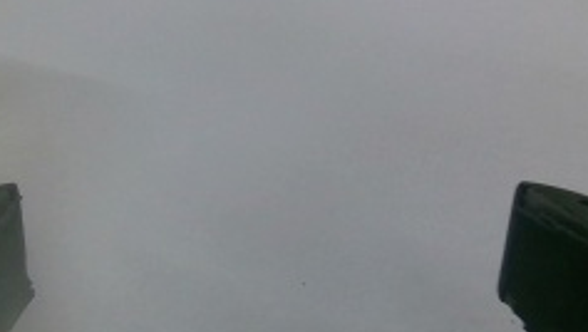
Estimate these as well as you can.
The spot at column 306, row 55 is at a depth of 28.5cm.
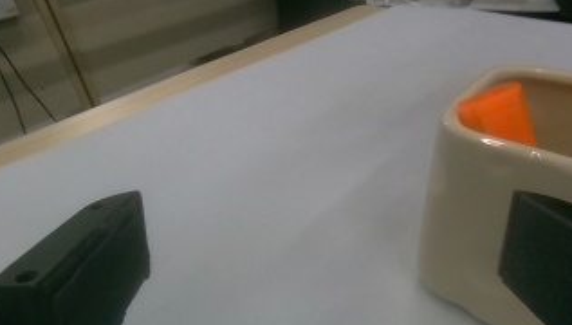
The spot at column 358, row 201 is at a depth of 28.6cm.
